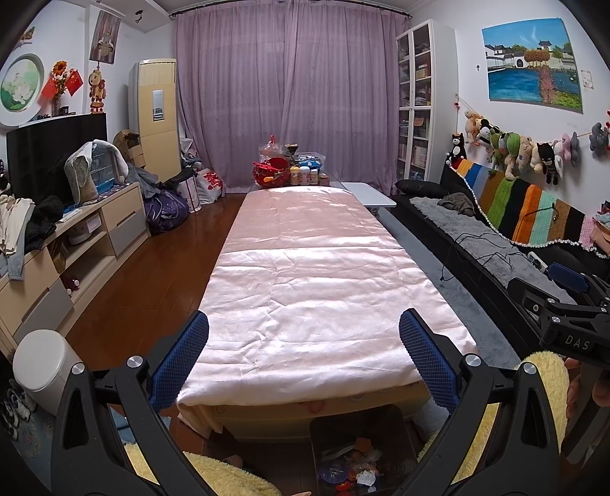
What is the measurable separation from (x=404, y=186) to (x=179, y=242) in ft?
6.283

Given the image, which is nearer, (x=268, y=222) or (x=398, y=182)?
(x=268, y=222)

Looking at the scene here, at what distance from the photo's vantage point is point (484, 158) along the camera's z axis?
1400 mm

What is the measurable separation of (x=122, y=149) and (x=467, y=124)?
3.087m

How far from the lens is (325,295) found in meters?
0.492

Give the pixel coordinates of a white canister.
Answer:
(42, 363)

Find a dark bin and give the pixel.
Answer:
(358, 424)

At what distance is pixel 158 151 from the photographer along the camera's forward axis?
183.1 cm

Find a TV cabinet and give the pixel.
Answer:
(65, 244)

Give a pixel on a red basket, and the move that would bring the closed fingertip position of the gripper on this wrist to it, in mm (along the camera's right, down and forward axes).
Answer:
(273, 174), offset (-180, -432, 1127)

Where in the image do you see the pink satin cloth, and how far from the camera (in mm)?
(313, 275), 560 mm

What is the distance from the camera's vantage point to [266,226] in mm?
811

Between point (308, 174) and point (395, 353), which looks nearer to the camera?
point (395, 353)

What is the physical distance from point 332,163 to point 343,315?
2.366 meters

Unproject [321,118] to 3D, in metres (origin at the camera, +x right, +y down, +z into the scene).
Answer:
(0.175, -1.394, 2.299)

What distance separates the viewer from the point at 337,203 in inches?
40.38

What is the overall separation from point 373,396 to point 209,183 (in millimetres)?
2490

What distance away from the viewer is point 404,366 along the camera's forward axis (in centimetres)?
32.5

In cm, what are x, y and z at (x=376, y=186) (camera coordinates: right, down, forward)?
(85.2, -71.1, 269.1)

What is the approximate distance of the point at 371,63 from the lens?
2.002 metres

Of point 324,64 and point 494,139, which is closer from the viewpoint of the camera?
point 494,139

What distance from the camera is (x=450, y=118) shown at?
1668mm
